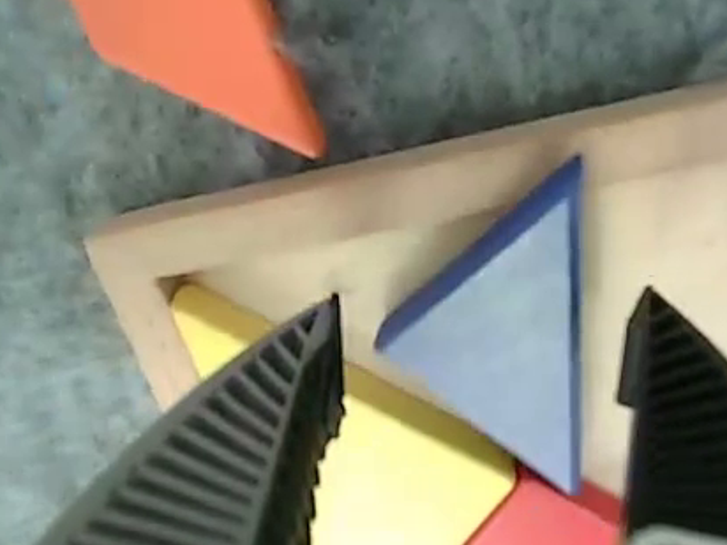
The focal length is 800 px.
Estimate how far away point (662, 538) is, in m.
0.075
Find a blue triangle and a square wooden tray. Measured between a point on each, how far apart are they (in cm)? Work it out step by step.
Blue triangle: pixel (509, 328), depth ≈ 12.6 cm
Square wooden tray: pixel (712, 134), depth ≈ 11.6 cm
Difference in the image plane ≈ 4.1 cm
Depth difference = 12.6 − 11.6 = 1.0 cm
Straight-line distance = √(difference in the image plane² + depth difference²) = √(4.1² + 1.0²) = 4.2 cm
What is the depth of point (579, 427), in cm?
13.7
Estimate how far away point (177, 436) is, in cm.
9.4
